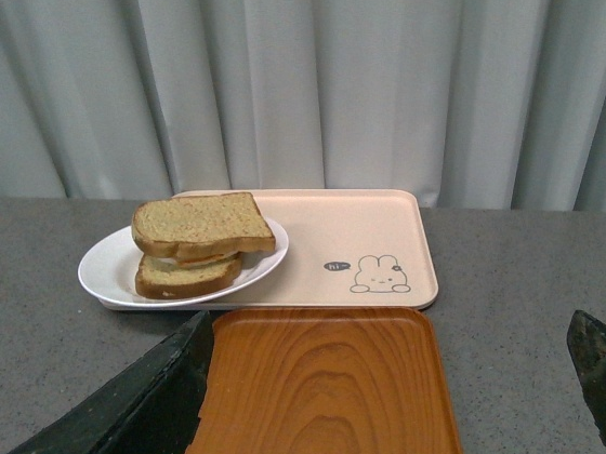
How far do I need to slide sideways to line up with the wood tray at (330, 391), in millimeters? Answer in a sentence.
The left-right offset of the wood tray at (330, 391) with respect to the end effector is 23 millimeters left.
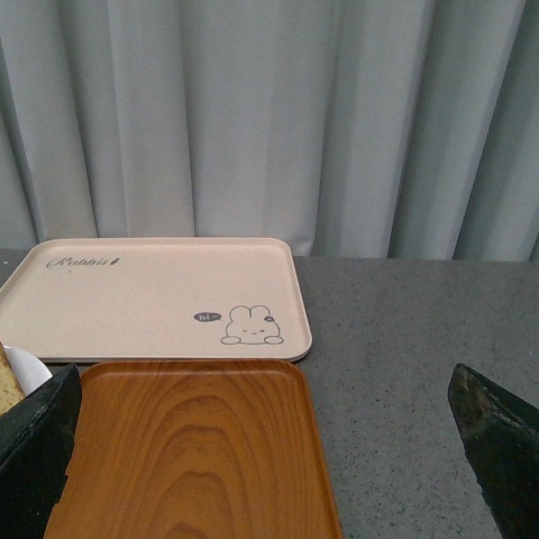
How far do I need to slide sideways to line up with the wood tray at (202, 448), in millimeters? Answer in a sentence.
The left-right offset of the wood tray at (202, 448) with respect to the end effector is 23 millimeters left.
